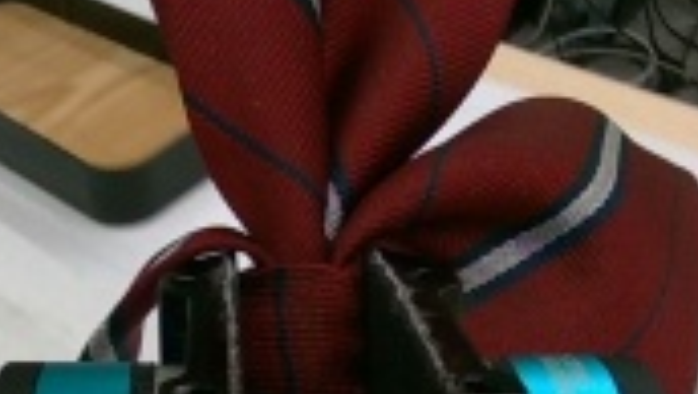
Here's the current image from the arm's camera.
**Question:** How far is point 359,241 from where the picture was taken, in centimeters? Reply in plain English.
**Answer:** The camera is separated from point 359,241 by 12 centimetres.

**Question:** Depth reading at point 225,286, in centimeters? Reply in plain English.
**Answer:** The distance between the lens and point 225,286 is 10 centimetres.

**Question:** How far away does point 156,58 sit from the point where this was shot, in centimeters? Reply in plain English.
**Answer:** Point 156,58 lies at roughly 43 centimetres from the camera.

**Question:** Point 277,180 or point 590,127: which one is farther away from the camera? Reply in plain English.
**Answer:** Of point 277,180 and point 590,127, the one with the larger depth is point 590,127.

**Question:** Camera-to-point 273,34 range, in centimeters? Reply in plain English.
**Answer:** In this image, the depth of point 273,34 is roughly 11 centimetres.

